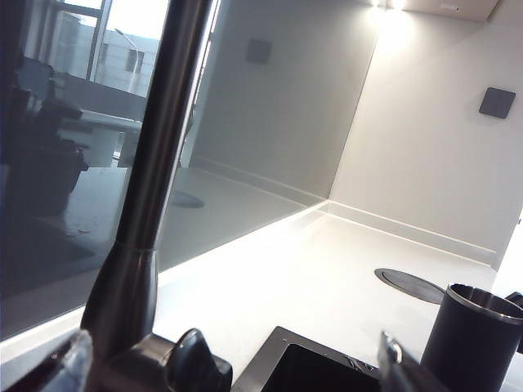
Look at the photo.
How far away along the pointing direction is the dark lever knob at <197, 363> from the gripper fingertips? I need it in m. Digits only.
0.037
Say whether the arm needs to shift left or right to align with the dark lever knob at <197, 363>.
left
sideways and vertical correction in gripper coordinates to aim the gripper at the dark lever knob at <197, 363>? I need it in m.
left: 0.021 / down: 0.056
